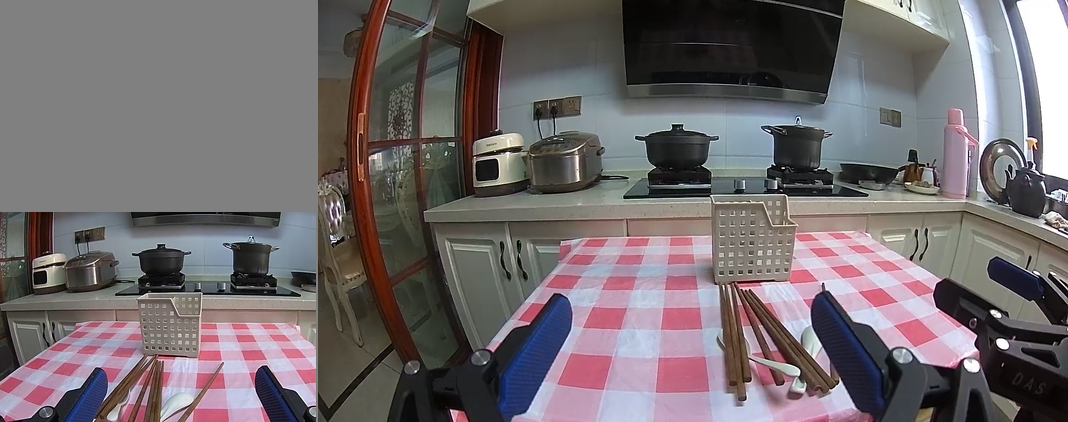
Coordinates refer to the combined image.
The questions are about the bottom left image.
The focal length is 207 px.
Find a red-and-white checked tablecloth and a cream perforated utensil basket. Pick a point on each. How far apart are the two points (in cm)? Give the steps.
Red-and-white checked tablecloth: at (247, 372), depth ≈ 41.7 cm
Cream perforated utensil basket: at (170, 325), depth ≈ 47.7 cm
Gap in the image plane ≈ 19.4 cm
Depth gap = 47.7 - 41.7 = 6.0 cm
Straight-line distance = √(gap in the image plane² + depth gap²) = √(19.4² + 6.0²) = 20.3 cm
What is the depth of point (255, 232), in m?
1.19
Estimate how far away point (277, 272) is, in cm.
124.5
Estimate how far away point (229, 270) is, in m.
1.27
